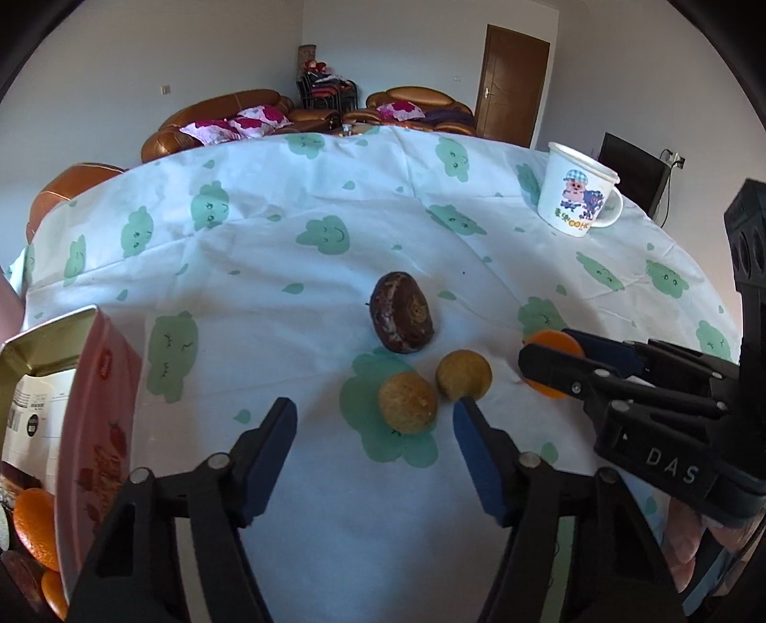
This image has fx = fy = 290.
Which way the dark brown wrinkled fruit near [400, 314] moves to reach the cartoon-printed mug, left or right in the image: right.
Measured against the cartoon-printed mug, the small brown fruit near [408, 403] falls to the left in the image.
The horizontal direction the orange near [551, 338] must move in the image to reach the small brown fruit near [408, 403] is left.
the depth move for the small brown fruit near [408, 403] to reach the cartoon-printed mug, relative to the camera, is farther
